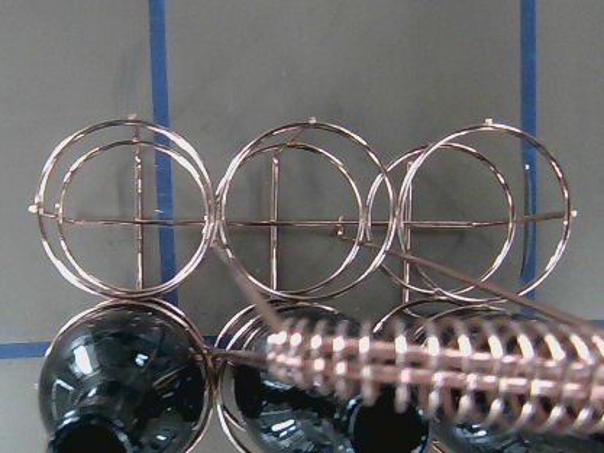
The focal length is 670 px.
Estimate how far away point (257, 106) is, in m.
0.427
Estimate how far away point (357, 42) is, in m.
0.425
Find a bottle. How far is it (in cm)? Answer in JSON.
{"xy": [123, 381], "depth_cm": 24.1}
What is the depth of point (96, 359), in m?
0.271
